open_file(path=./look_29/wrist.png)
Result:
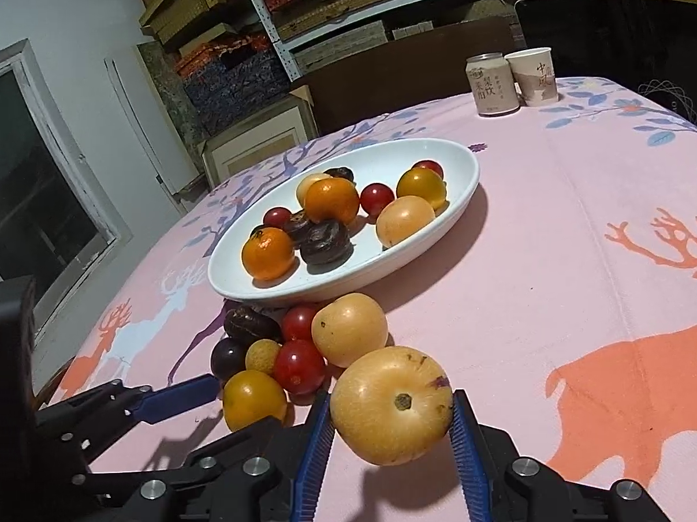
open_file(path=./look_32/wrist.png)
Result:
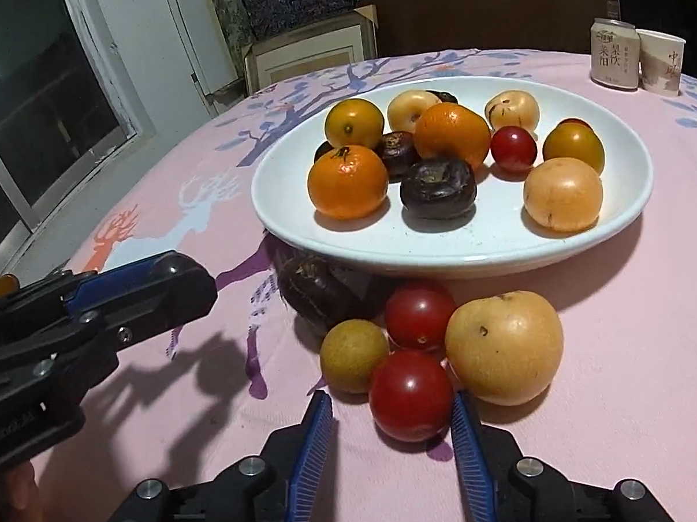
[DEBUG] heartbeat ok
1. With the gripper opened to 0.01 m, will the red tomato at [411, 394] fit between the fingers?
no
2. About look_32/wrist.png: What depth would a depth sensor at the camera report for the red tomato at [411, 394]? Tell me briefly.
The range from the camera to the red tomato at [411, 394] is 0.111 m.
